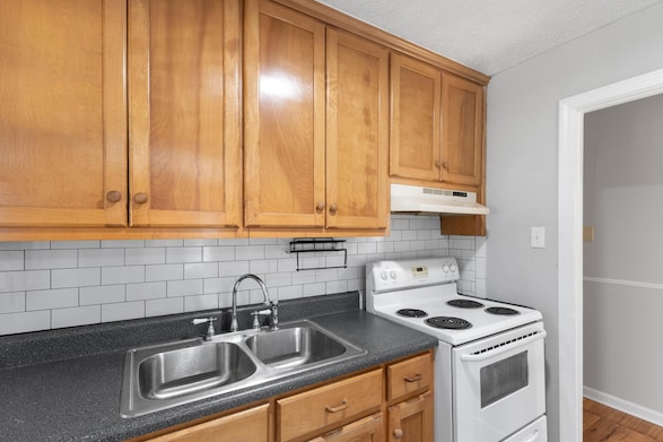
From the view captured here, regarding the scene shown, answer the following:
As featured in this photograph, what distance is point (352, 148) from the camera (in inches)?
63.5

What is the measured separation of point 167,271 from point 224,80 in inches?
33.6

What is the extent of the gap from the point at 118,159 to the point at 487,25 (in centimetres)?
172

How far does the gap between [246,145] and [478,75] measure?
5.23 feet

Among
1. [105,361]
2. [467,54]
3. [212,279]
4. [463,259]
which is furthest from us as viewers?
[463,259]

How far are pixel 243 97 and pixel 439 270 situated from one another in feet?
5.23

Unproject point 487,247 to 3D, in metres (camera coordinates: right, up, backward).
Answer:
(1.04, -0.17, -2.19)

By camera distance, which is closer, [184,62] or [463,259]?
[184,62]

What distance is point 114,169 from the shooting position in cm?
111

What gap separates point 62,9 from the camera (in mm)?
1057

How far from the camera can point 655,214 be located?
2.39 m

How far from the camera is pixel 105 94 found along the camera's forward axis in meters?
1.10

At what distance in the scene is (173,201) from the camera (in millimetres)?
1198

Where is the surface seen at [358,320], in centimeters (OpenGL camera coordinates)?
(15, -53, -178)

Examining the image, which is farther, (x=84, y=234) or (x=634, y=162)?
(x=634, y=162)

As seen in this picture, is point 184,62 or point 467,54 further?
point 467,54

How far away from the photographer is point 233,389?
3.39 ft

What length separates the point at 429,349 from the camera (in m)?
1.48

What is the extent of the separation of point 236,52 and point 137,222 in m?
0.74

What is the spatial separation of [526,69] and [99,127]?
218cm

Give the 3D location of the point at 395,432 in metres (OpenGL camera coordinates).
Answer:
(0.26, -0.86, -1.34)

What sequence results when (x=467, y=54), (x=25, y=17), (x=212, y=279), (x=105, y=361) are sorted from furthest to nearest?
(x=467, y=54), (x=212, y=279), (x=105, y=361), (x=25, y=17)

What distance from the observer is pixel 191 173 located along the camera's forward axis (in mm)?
1228
